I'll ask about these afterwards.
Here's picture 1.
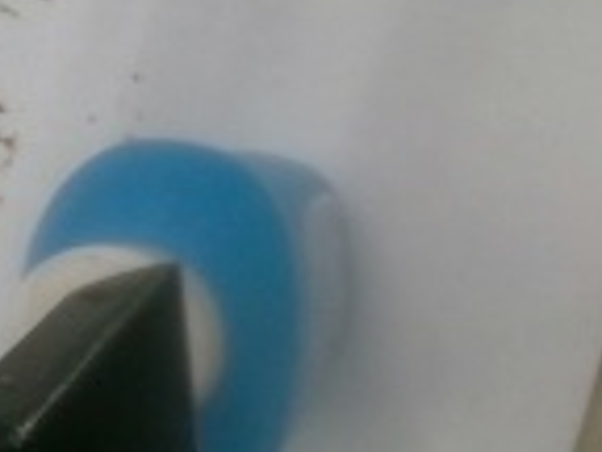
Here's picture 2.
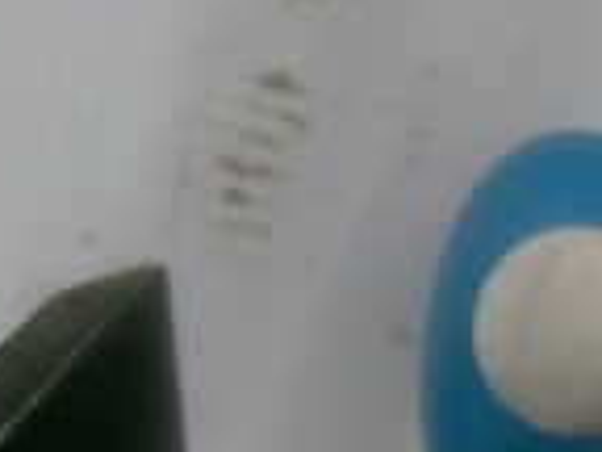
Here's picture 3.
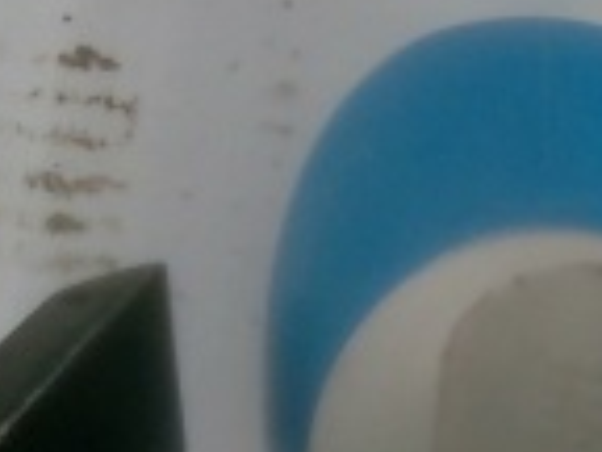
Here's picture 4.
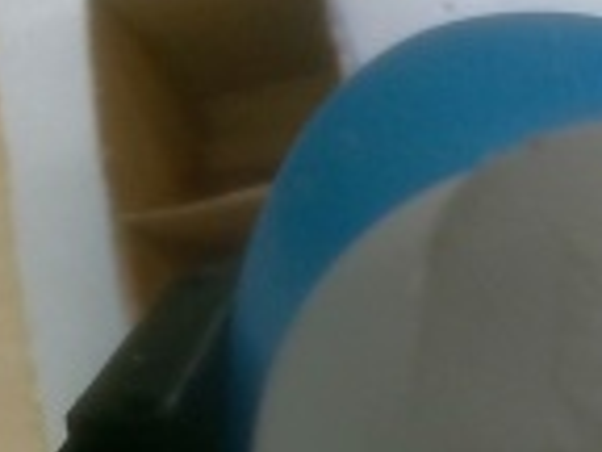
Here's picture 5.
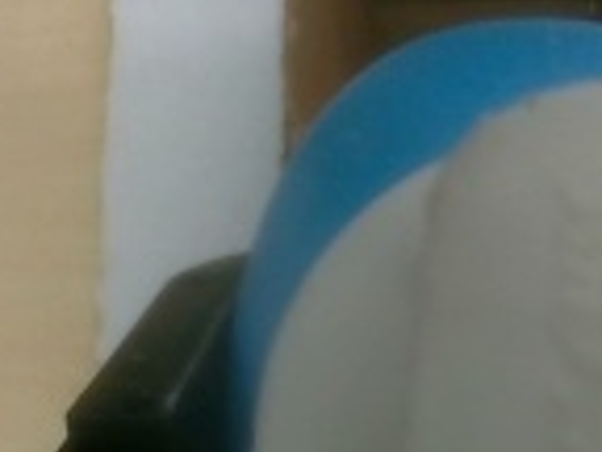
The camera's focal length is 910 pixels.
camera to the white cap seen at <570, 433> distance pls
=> 5.7 cm
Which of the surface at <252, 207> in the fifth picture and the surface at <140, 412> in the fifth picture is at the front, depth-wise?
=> The surface at <140, 412> in the fifth picture
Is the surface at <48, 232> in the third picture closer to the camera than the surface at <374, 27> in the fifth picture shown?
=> Yes
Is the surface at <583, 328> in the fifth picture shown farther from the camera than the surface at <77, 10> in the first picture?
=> No
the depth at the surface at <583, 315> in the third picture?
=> 4.9 cm
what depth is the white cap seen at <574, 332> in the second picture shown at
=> 13.1 cm
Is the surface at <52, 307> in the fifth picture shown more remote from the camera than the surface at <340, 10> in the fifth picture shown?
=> Yes
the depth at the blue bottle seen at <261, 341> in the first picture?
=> 16.3 cm
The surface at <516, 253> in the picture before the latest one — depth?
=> 6.3 cm
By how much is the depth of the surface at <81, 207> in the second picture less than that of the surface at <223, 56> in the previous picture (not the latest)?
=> 12.8 cm
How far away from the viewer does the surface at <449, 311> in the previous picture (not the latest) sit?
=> 6.3 cm
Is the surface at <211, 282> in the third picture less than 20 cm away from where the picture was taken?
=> No
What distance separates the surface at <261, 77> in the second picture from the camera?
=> 34.5 cm
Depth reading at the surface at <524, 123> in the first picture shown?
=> 31.9 cm
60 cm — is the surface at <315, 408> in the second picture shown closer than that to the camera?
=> Yes
